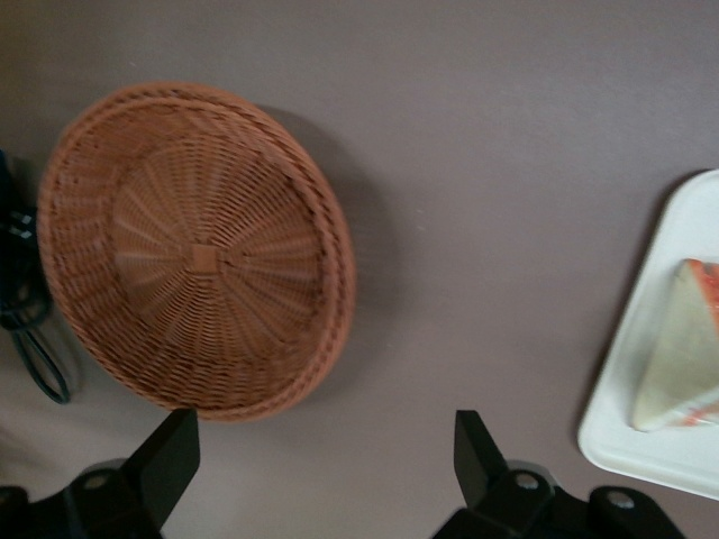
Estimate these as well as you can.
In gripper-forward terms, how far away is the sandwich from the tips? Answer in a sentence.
The fingertips would draw even with the sandwich after a forward move of 14.4 cm.

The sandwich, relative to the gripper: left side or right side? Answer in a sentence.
To center on the sandwich, the arm must translate right.

